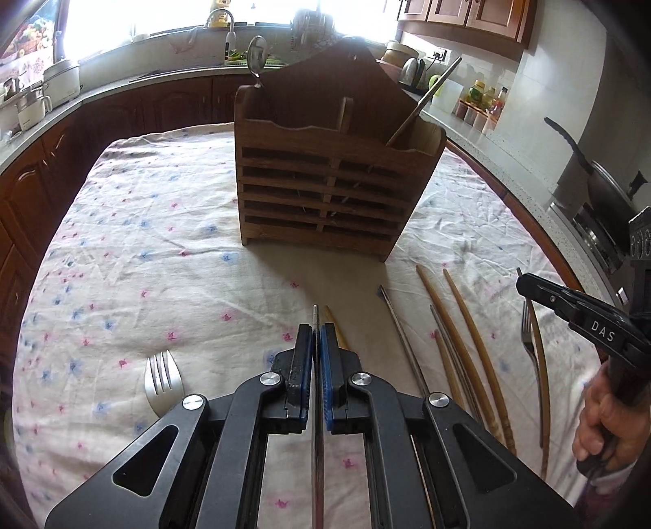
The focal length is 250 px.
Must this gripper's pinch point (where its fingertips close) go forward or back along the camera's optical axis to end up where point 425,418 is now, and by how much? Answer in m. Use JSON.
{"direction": "back", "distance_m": 0.070}

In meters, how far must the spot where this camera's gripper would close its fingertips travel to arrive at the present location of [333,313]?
0.064

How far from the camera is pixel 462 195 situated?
1.248ft

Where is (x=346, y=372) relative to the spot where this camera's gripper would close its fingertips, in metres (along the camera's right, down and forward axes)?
(0.012, 0.002, -0.048)

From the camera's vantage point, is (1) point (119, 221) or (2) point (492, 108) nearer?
(1) point (119, 221)

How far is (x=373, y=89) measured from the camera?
0.547 feet

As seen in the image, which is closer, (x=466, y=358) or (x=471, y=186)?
(x=466, y=358)

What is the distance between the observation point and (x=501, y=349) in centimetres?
19.1

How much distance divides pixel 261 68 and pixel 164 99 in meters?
1.083

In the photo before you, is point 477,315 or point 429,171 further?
point 477,315

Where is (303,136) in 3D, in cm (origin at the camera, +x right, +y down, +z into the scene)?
(-0.6, -8.5, 14.7)

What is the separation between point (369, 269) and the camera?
228 mm

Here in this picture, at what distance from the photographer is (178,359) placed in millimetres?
146

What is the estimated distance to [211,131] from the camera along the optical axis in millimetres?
375

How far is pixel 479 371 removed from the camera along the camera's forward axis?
0.175 metres

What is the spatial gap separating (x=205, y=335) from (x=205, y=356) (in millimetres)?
16

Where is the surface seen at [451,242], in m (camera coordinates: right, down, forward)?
(0.173, -0.031, 0.280)

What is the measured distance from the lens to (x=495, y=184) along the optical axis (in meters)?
0.462

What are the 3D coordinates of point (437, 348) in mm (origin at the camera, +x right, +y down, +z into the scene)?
(104, 68, 184)

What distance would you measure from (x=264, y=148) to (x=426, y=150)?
118 millimetres

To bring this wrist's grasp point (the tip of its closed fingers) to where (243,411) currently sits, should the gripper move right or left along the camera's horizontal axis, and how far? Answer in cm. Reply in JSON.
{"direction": "left", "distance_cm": 2.0}

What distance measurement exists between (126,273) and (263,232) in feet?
0.435

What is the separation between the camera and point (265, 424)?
6.4 centimetres

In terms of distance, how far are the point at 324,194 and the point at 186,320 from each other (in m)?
0.140

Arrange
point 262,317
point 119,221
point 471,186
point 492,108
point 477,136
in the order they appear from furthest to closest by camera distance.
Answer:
point 492,108 → point 477,136 → point 471,186 → point 119,221 → point 262,317

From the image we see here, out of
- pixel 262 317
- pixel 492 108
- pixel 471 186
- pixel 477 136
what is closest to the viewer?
pixel 262 317

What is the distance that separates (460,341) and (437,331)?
0.025m
